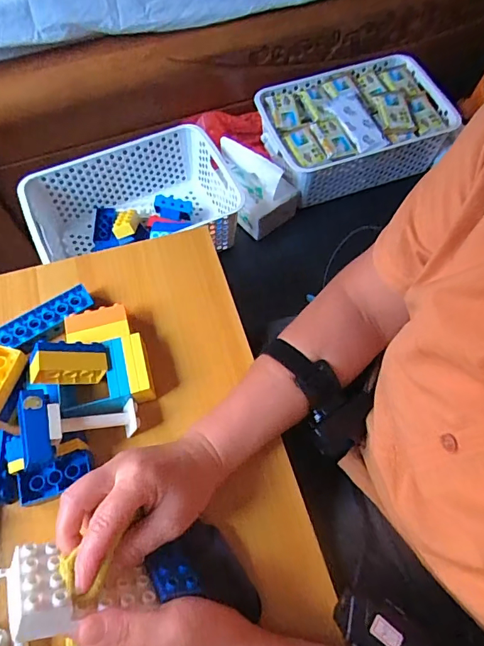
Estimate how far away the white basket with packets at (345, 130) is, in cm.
79.1
